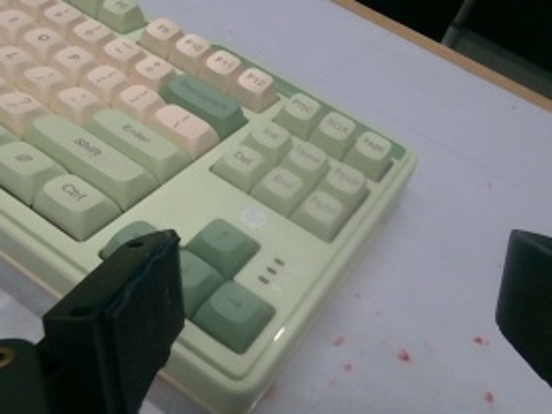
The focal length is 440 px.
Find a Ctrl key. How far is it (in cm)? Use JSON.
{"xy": [72, 203], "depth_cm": 14.5}
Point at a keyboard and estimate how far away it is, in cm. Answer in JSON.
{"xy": [86, 128], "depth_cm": 17.4}
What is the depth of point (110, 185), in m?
0.15
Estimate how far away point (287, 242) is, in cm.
16.5
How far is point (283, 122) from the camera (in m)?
0.21
